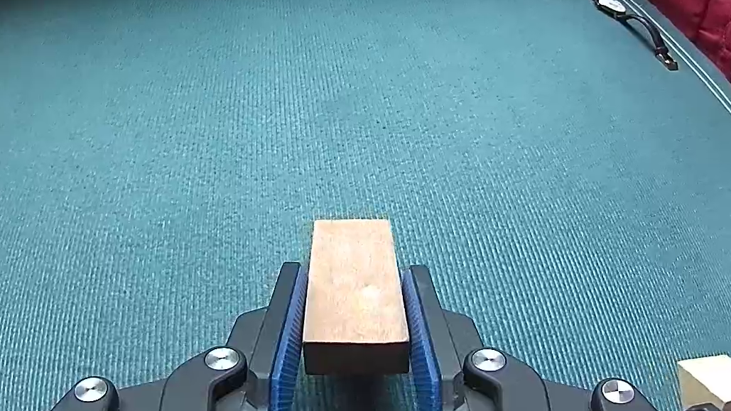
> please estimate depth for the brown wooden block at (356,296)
Approximately 4.4 inches
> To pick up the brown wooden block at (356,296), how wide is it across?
Approximately 1.0 inches
